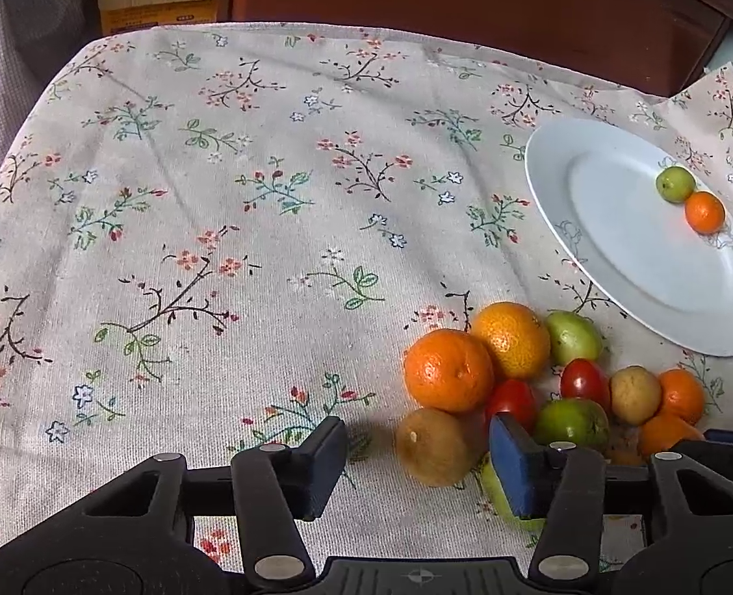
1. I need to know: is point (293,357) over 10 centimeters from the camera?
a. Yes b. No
a.
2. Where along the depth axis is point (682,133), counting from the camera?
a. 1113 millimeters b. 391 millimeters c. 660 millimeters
b.
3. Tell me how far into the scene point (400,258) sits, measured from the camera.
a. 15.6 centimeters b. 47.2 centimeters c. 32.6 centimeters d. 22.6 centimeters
d.
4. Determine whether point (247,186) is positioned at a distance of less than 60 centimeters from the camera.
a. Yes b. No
a.
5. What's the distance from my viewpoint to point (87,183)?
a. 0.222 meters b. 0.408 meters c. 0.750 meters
a.
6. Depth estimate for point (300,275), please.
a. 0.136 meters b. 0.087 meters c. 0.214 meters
c.
